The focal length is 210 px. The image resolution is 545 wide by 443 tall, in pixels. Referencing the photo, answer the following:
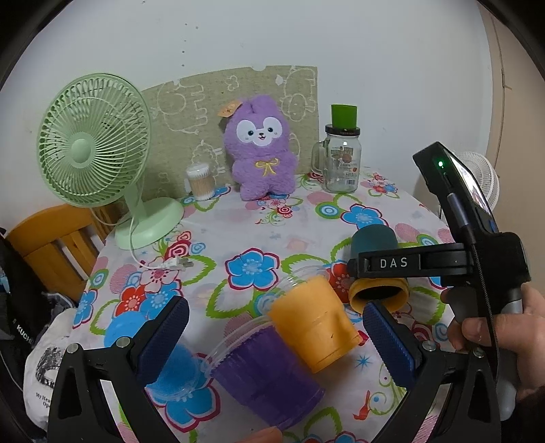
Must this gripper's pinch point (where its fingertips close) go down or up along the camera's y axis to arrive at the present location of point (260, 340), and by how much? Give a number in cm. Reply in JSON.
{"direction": "down", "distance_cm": 4.0}

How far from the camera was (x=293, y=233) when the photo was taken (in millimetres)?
340

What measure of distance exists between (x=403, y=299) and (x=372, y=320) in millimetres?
127

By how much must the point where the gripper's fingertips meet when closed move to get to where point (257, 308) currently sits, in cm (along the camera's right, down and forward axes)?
(-2.0, 4.8, 10.6)

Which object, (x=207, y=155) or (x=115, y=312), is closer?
(x=115, y=312)

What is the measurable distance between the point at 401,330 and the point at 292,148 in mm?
496

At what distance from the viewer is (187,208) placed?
1.434 feet

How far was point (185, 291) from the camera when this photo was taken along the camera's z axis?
10.27 inches

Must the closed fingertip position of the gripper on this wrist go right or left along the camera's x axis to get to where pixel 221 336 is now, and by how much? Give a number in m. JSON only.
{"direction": "left", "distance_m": 0.059}

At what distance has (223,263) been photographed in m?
0.297

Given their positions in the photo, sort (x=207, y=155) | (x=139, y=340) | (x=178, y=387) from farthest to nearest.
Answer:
(x=207, y=155) → (x=178, y=387) → (x=139, y=340)

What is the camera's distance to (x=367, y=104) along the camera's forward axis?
456 mm

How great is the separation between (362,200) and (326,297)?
306 mm

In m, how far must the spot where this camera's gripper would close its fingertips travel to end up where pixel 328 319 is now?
0.061

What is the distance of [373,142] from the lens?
536mm

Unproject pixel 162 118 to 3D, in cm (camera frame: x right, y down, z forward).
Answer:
(-24.9, -26.6, 36.5)

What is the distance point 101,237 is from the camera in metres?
0.427

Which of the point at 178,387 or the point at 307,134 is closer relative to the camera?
the point at 178,387

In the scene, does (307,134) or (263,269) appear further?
(307,134)

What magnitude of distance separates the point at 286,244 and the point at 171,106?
0.390m

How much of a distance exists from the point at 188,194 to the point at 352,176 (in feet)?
1.274

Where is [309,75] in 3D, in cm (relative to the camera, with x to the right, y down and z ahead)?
(8.4, -38.9, 38.6)

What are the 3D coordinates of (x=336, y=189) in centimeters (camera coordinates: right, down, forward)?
(13.3, -10.3, 42.6)

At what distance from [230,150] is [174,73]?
0.234 metres

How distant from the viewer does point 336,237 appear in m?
0.324

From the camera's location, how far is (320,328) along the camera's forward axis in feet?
0.506

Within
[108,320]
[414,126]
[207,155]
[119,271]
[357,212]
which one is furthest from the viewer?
[414,126]
